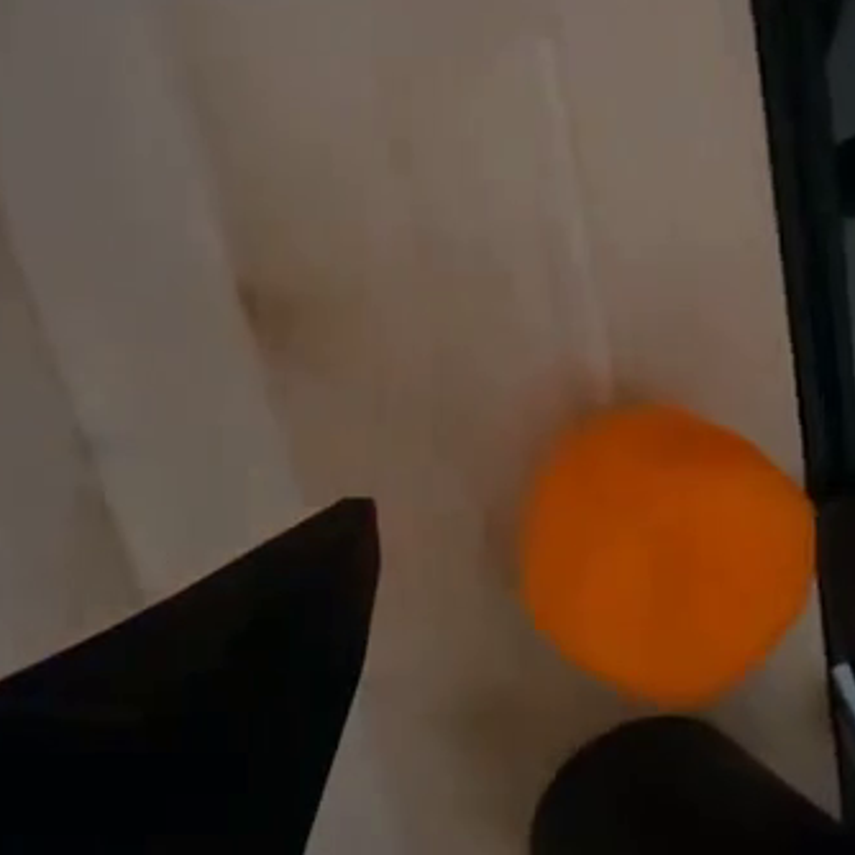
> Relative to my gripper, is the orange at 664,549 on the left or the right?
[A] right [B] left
A
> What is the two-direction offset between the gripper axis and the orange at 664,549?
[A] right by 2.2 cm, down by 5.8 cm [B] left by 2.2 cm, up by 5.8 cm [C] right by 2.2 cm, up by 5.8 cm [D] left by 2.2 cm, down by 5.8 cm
A
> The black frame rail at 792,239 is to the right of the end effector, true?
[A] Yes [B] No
A
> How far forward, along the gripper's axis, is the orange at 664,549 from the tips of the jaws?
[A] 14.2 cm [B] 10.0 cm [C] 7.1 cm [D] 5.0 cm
B
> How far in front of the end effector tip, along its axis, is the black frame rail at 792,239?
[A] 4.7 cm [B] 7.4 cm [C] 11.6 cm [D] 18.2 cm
D
